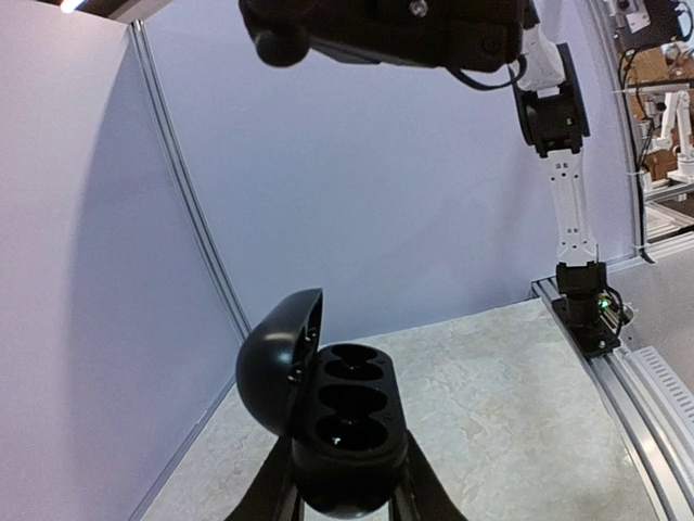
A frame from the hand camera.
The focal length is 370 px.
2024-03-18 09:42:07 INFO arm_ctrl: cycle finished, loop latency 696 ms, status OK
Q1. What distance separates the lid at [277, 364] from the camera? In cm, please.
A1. I'd say 6.9 cm.

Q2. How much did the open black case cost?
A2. The photo can't tell us what the case cost.

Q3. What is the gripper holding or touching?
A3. It is holding an open black case with a rounded lid.

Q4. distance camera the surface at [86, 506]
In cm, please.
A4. Approximately 38.2 cm.

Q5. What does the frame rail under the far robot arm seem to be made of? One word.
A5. Metal

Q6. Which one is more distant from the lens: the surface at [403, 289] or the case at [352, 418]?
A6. The surface at [403, 289] sits farther back.

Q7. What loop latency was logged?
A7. 696 ms

